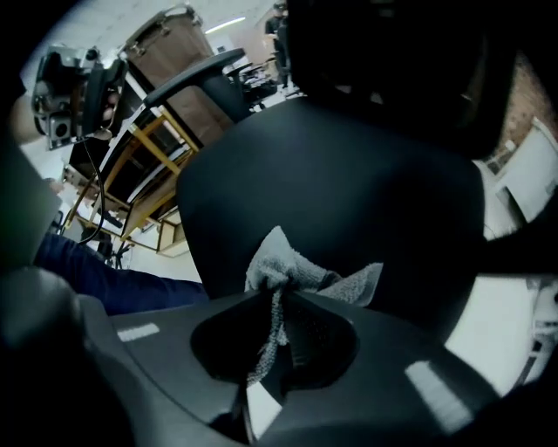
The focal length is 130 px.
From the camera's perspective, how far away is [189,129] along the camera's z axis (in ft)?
1.582

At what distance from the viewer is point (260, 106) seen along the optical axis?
1076 mm

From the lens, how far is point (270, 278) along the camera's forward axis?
0.340ft

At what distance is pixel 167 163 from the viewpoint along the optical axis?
33.4 cm

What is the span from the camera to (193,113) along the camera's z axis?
43.9 cm

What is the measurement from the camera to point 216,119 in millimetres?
516

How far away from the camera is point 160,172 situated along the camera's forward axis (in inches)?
22.30

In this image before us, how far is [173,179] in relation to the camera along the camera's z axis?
487 mm
